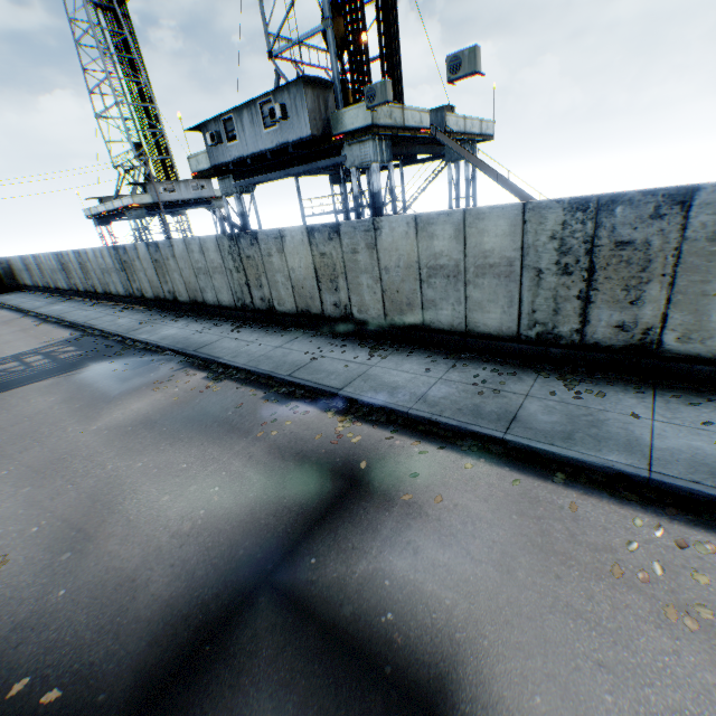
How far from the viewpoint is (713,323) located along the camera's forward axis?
610cm

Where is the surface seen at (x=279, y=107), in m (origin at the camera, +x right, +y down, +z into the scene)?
(-2.94, -9.33, 13.35)

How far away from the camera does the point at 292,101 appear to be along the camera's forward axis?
13.3 m

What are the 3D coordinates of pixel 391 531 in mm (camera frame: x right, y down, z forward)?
(449, 2367, 4871)

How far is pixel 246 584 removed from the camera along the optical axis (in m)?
4.47

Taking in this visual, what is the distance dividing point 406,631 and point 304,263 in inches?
388

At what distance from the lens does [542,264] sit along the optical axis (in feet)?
24.0

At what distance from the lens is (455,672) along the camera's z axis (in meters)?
3.37

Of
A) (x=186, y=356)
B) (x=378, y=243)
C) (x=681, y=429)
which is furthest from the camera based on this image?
(x=186, y=356)

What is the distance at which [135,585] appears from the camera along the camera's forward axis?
15.3 ft

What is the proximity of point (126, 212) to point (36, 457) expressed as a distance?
36032mm

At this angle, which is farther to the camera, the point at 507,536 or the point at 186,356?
the point at 186,356

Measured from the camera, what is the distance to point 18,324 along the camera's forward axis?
2181 centimetres

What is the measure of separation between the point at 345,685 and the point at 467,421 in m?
4.27

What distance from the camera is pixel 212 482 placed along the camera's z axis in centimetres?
629

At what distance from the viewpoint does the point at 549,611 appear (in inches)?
147

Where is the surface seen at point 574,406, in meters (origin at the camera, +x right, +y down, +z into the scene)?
(3.93, 0.88, 6.50)

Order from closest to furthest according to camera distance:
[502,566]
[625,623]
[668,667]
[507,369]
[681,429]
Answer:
[668,667] → [625,623] → [502,566] → [681,429] → [507,369]

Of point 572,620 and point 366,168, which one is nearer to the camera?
point 572,620

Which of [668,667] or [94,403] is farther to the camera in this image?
[94,403]

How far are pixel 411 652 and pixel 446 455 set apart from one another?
9.79 feet

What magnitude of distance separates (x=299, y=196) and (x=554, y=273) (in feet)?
53.2

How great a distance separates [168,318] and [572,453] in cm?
1731
